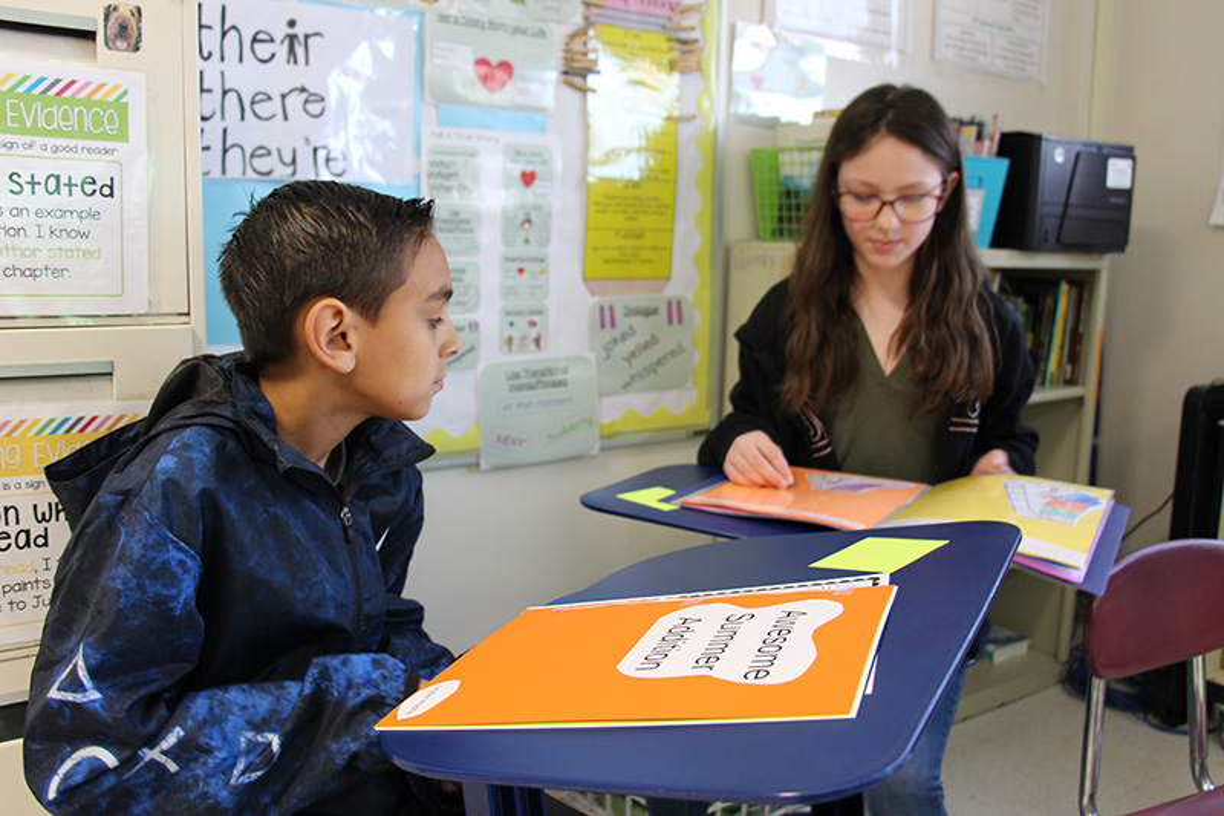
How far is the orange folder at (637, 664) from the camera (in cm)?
65.7
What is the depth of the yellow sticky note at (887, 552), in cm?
92.1
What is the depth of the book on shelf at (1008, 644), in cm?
261.3
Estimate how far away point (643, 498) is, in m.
1.444
